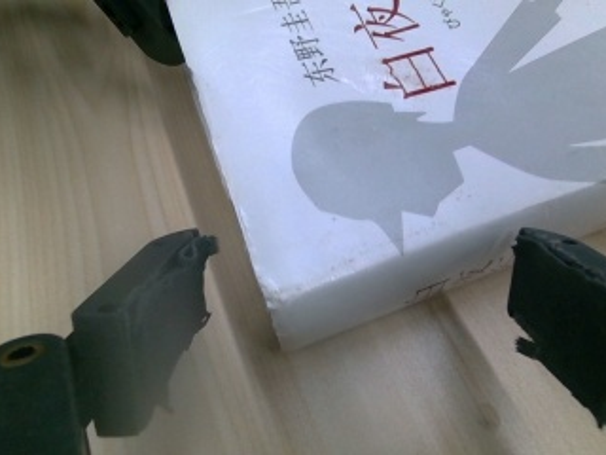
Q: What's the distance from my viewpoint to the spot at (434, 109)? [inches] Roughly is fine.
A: 4
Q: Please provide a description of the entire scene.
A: A thick white book with a grey silhouette of a person and red characters on its cover lies on a light wooden surface. The dark jaws of a gripper, with somewhat ragged edges, are visible on the left and right sides of the view.
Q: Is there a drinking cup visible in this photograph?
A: No, there is no drinking cup visible in the photograph.
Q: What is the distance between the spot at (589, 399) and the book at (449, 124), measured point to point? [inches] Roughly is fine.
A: 2
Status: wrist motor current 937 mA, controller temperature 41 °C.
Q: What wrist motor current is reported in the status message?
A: The reported wrist motor current is 937 mA.
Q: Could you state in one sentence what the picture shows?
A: The picture shows a white book with red and dark lettering on a pale wooden surface, viewed between the dark jaws of a gripper.
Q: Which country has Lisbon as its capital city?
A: Portugal
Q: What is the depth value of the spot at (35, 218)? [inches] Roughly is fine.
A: 6
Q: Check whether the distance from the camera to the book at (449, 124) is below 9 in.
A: yes
